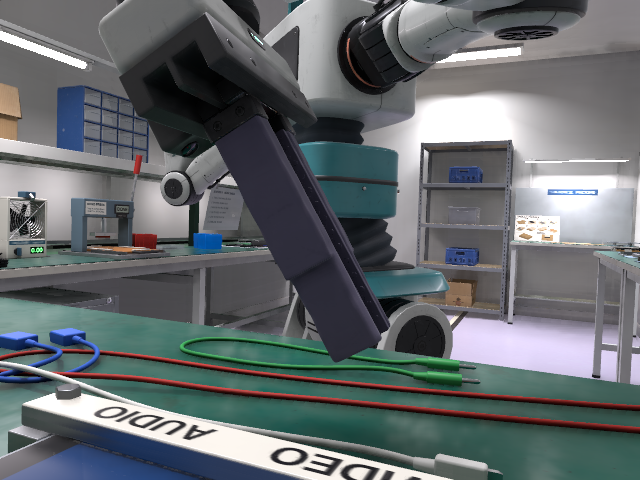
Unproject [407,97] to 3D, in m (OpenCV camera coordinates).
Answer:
(0.141, -0.230, 0.802)

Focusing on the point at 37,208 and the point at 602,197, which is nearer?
the point at 37,208

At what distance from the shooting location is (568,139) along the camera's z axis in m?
5.104

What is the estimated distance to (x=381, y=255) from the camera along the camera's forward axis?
0.899 metres

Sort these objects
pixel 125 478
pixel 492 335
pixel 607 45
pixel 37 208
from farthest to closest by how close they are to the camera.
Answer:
pixel 607 45 → pixel 492 335 → pixel 37 208 → pixel 125 478

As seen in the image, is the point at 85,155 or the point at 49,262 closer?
the point at 49,262

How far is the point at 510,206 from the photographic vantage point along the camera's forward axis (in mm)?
5335

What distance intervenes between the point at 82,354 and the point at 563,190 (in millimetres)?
5447

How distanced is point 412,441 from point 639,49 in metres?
5.811

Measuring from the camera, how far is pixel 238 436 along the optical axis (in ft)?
0.447

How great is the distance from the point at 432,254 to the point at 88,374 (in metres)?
5.525

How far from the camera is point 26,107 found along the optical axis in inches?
102.55

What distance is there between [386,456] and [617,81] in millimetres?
5756

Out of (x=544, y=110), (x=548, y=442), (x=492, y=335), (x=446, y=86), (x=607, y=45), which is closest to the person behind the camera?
(x=548, y=442)

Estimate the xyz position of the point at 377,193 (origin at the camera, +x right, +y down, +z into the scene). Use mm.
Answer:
(94, -76, 814)

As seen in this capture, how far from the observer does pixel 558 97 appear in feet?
16.842

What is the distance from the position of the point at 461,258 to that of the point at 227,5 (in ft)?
18.256

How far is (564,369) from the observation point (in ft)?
10.827

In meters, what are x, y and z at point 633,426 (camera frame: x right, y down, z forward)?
(0.197, 0.117, 0.312)

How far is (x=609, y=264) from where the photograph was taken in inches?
106.50

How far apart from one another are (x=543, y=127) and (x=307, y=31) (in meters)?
5.093

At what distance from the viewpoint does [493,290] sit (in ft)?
17.797

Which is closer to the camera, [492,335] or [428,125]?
[492,335]
